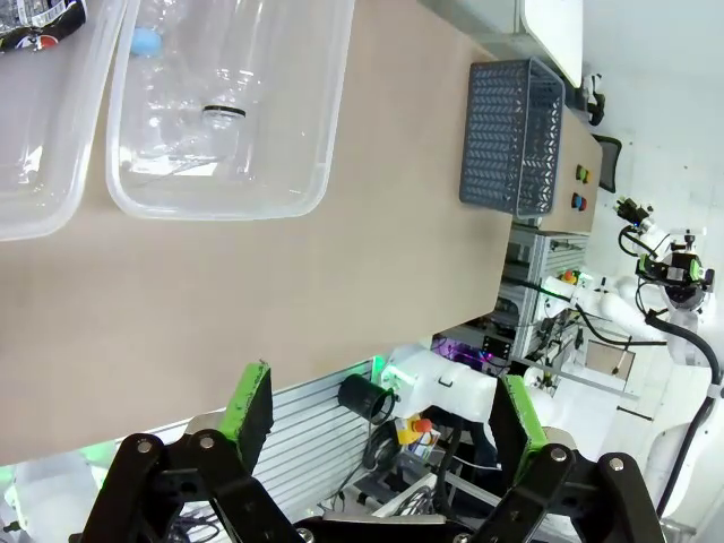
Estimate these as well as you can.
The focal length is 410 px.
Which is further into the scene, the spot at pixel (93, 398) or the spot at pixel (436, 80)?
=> spot at pixel (436, 80)
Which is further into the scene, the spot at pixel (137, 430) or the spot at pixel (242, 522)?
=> spot at pixel (137, 430)
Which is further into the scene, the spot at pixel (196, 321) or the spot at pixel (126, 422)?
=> spot at pixel (196, 321)
